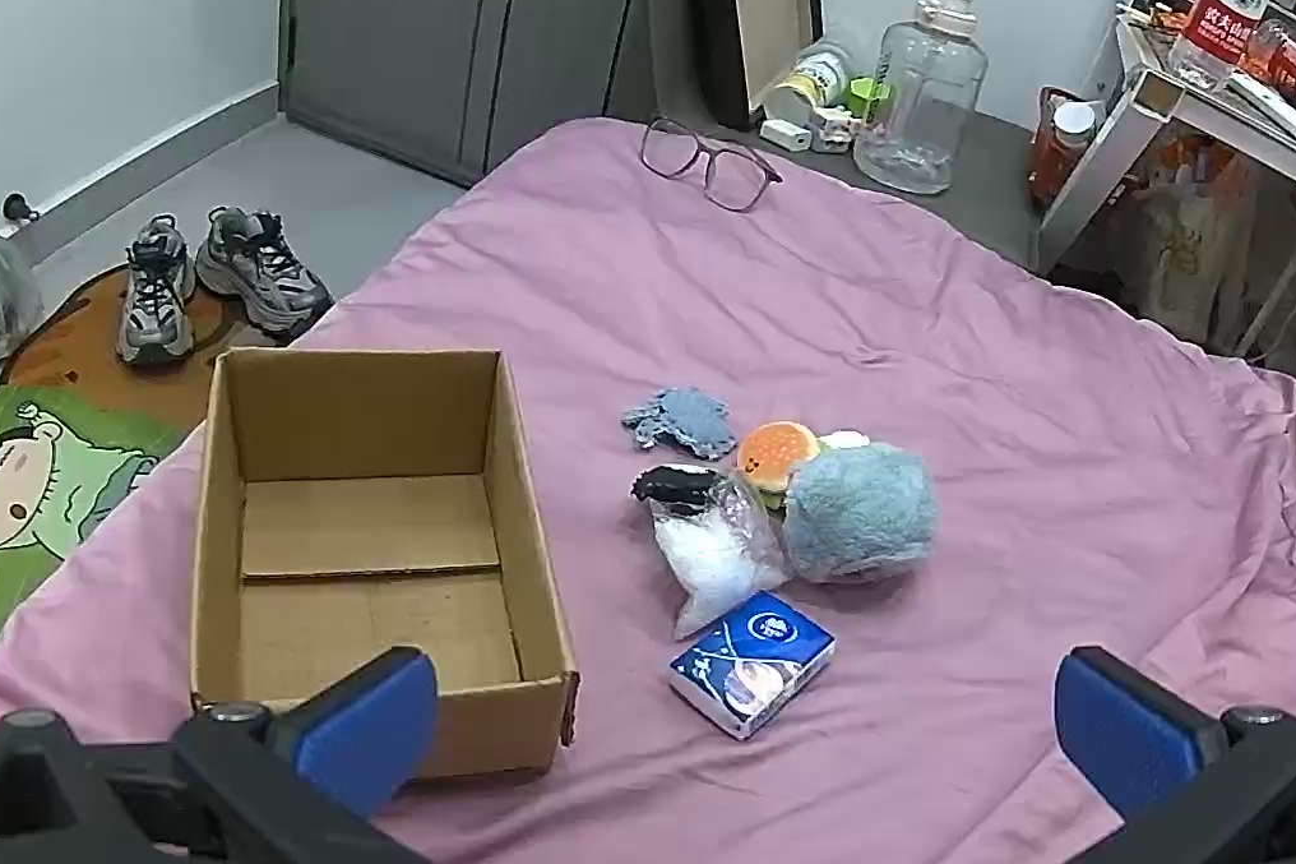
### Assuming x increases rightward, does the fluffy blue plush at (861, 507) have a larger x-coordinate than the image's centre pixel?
yes

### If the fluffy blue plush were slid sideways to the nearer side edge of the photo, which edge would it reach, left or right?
right

